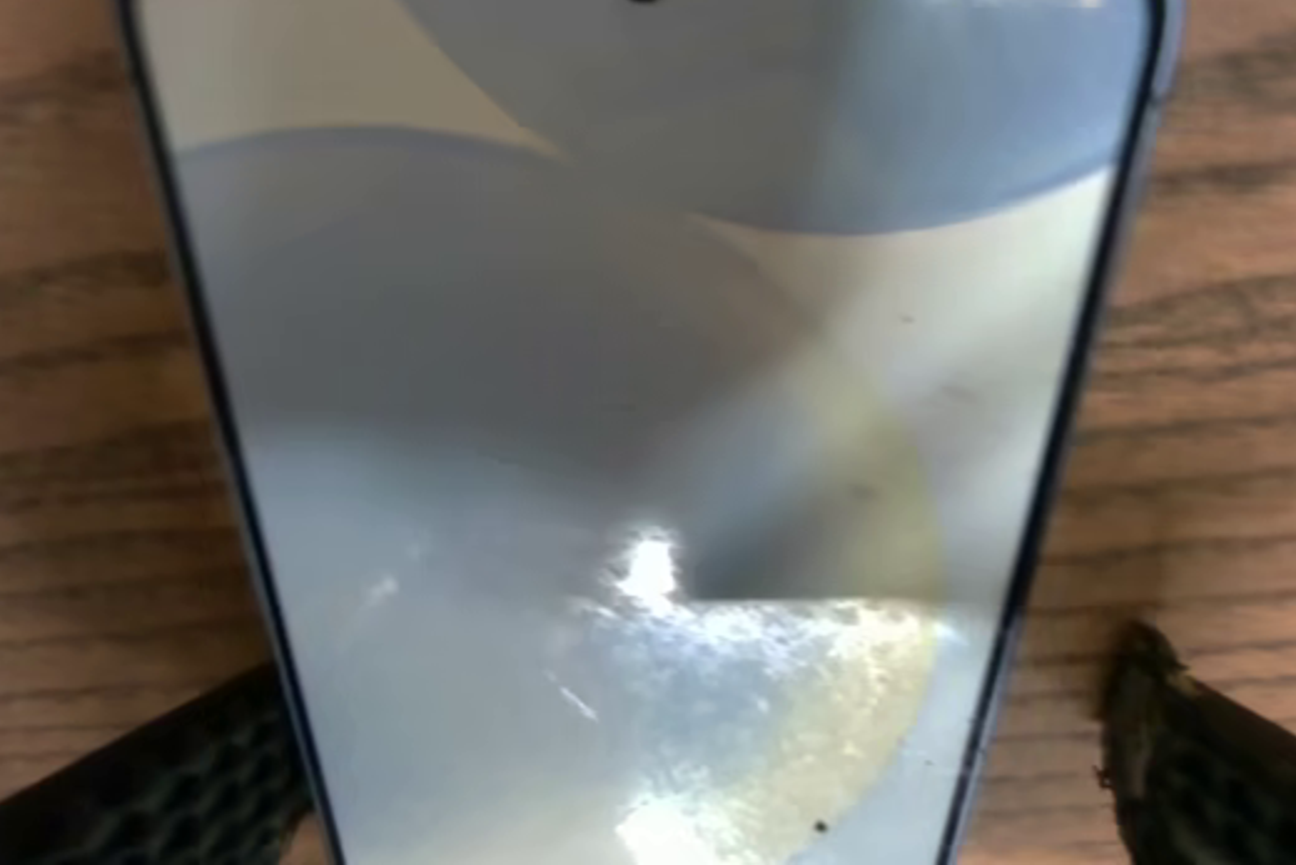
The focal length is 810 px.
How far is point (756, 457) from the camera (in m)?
0.070
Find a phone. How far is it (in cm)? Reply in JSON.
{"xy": [646, 233], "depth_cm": 6.1}
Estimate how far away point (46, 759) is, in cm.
10.0
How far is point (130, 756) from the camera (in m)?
0.071
